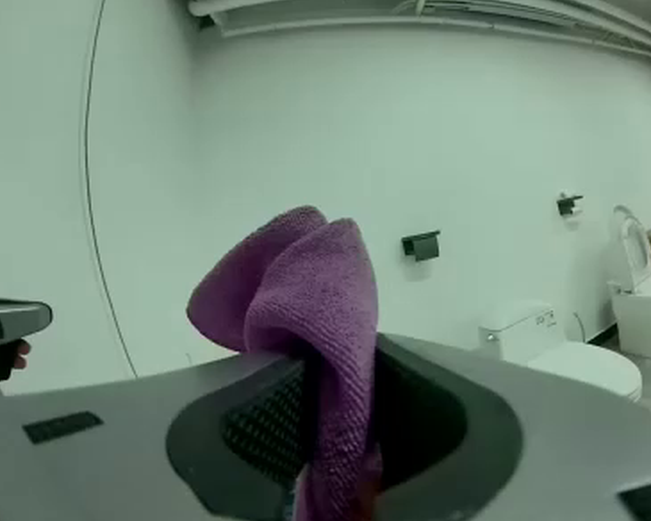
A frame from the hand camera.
Is pixel (x=195, y=238) at a shallower depth than pixel (x=516, y=361)? No
I'm wondering how far pixel (x=195, y=238) is from pixel (x=516, y=361). Roughly 164 centimetres
Tell me: pixel (x=156, y=248) or pixel (x=181, y=52), which is nearer the camera? Pixel (x=156, y=248)
What is the distance between the camera and pixel (x=280, y=177)? Roughly 137 centimetres
What is the distance between pixel (x=280, y=177) and pixel (x=156, y=248), measured point to point? Roughly 70 centimetres
Along the viewing direction, how far away is pixel (x=250, y=41)? Roughly 133 centimetres
What's the depth to pixel (x=469, y=213)? Roughly 138 centimetres
